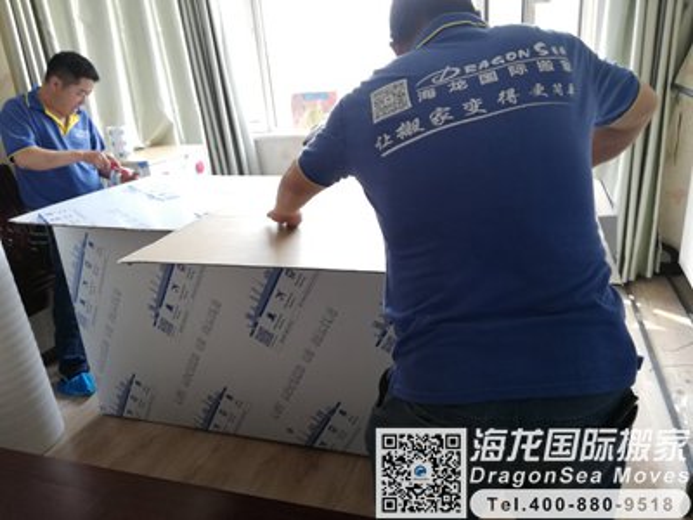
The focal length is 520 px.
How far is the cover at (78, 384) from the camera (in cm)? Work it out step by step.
Opposite edges: (56, 392), (94, 381)
Actual span ≈ 20.0 cm
Span in pixels = √((94 - 56)² + (392 - 381)²) = 40 px
Depth = focal length × actual span / span in pixels = 520 × 20.0 / 40 = 260.0 cm
